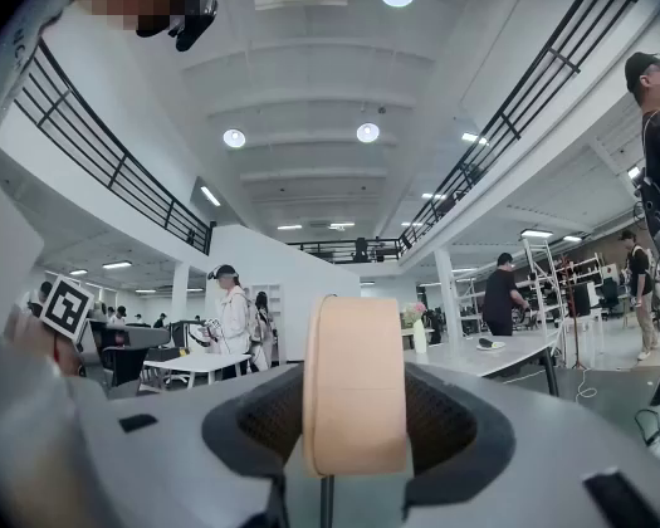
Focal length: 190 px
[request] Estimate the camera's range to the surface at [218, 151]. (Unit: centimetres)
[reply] 491 cm.
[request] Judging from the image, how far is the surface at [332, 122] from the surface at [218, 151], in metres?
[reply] 3.43 m.
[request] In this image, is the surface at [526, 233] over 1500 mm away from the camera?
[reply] Yes.
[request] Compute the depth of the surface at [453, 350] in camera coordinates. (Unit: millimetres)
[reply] 874 mm.
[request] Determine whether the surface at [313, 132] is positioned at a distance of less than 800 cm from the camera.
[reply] Yes.
